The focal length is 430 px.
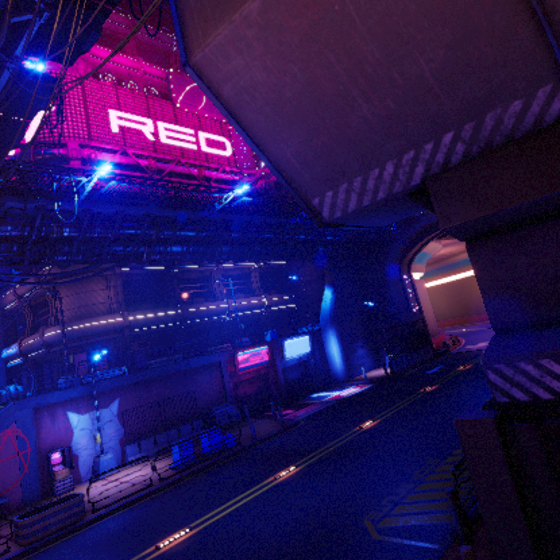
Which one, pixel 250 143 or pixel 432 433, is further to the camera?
pixel 432 433

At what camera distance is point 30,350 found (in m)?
33.3

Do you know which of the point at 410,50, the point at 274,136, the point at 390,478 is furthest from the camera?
the point at 390,478

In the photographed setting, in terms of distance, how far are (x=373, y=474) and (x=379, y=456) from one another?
175cm

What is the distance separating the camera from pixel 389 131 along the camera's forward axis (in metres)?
8.49

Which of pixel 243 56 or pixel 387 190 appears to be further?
pixel 387 190

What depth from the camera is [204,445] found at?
2244 cm

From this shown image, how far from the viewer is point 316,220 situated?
10795 mm

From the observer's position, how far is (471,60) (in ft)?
23.2

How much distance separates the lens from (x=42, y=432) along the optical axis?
2187cm

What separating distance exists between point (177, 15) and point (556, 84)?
7482 millimetres

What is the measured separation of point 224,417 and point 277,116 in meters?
22.7

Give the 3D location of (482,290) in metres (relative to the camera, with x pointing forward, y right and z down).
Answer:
(8.86, 4.08, 0.17)

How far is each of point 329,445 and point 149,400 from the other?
11.9 metres

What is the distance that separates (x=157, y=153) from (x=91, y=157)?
281 inches

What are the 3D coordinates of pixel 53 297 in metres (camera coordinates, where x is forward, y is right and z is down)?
(31.93, -16.80, 1.16)

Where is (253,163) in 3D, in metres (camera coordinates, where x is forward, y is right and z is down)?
(45.23, -2.91, -12.59)

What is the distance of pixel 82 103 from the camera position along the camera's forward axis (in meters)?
32.1

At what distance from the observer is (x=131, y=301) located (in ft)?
111

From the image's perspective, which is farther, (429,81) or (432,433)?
(432,433)

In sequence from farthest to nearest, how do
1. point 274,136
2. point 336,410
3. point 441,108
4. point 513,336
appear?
point 336,410 → point 274,136 → point 513,336 → point 441,108

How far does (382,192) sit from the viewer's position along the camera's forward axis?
31.6ft

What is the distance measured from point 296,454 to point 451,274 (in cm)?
6359
